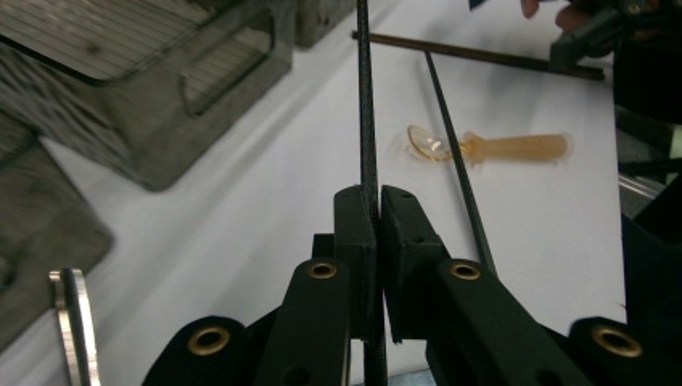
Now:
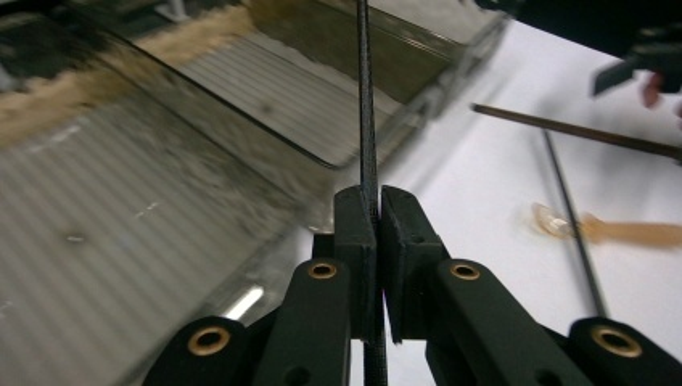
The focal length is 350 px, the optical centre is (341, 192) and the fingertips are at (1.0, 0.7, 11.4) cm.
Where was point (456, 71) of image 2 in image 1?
out of view
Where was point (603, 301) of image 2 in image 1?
[482, 223]
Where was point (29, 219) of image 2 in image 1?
out of view
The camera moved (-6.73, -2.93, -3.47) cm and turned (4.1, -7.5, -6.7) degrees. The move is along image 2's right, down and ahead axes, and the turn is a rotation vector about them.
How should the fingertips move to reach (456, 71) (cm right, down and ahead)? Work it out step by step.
Same point in image 1: out of view, so can't triangulate
Depth ~ 30.2 cm
Right of the camera = (x - centre x) * depth / focal length = (456 - 341) * 30.2 / 350 = 9.9 cm
Down from the camera = (y - centre y) * depth / focal length = (71 - 192) * 30.2 / 350 = -10.4 cm
Offset = (right, down, depth) - fingertips = (9.9, -10.4, 30.2) - (1.0, 0.7, 11.4) = (8.9, -11.1, 18.8) cm
Between the fingers? no
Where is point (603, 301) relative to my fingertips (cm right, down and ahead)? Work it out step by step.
Same point in image 1: (482, 223)
Lens distortion: small
With the camera's turn undone = (482, 223) rotated by (-4.1, 7.5, 6.7) degrees = (534, 272)
Shift in x = 534 - 603 = -69 px
Pixels from centre = 534 - 341 = 193 px
Depth = (focal length * move right - pixels from centre * move ahead) / shift = (350 * (-6.73) - 193 * (-3.47)) / (-69) = (-2355.5 - (-669.71)) / (-69) = -1685.79 / (-69) = 24.4 cm
Right of the camera ~ 18.5 cm
Down from the camera ~ 7.7 cm
Offset = (right, down, depth) - fingertips = (18.5, 7.7, 24.4) - (1.0, 0.7, 11.4) = (17.5, 7.0, 13.0) cm
Between the fingers? no
